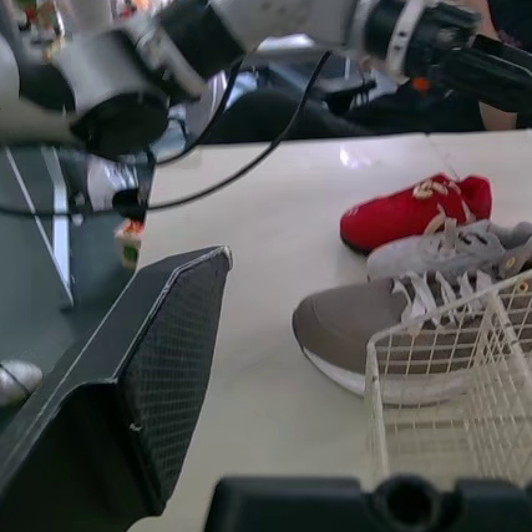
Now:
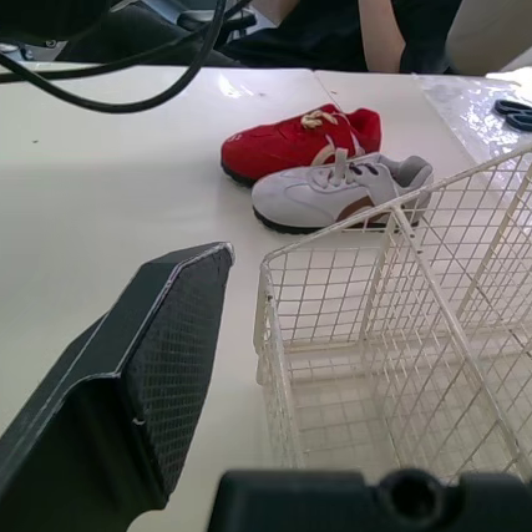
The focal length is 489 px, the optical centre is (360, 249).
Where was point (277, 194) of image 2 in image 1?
[390, 266]
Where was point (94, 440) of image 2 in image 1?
on the gripper
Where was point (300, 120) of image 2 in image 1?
[412, 191]
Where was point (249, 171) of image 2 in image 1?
[365, 242]
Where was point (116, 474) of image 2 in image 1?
on the gripper
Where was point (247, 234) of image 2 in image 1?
hidden
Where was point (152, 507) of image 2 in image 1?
on the gripper
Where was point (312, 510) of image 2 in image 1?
on the gripper
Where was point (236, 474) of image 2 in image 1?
on the gripper
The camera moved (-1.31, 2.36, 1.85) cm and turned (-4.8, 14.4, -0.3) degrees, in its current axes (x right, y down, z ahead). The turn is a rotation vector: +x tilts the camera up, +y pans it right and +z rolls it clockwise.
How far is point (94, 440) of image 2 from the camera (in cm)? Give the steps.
Same point in image 1: it moves with the camera, so can't triangulate
Depth by eye ~ 5.9 cm
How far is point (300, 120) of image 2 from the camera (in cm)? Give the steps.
Same point in image 1: (412, 191)
Lens distortion: small
With the camera's turn undone = (412, 191) rotated by (4.8, -14.4, 0.3) degrees = (289, 148)
Shift in y = 148 - 120 = 28 px
Pixels from centre = 148 - 249 = -101 px
Depth = (focal length * move down - pixels from centre * move ahead) / shift = (489 * 2.36 - (-101) * 1.85) / 28 = (1154.04 - (-186.85)) / 28 = 1340.89 / 28 = 47.9 cm
